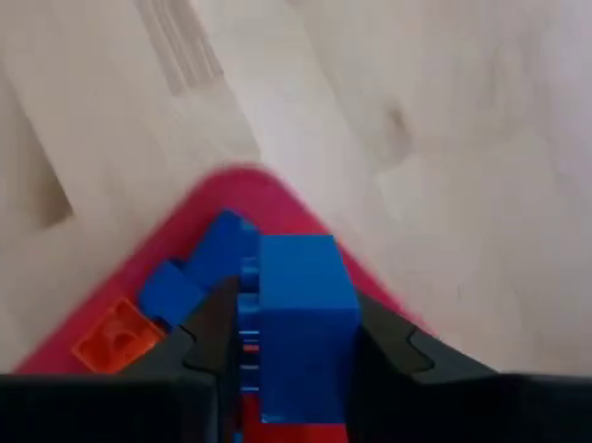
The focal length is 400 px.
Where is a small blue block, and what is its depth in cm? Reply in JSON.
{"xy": [171, 296], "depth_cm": 16.6}
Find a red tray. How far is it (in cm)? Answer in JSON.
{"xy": [242, 189], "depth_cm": 19.6}
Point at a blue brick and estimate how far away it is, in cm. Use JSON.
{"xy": [228, 244], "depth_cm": 17.7}
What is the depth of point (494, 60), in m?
0.210
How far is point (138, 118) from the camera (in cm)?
19.2
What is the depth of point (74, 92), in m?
0.190
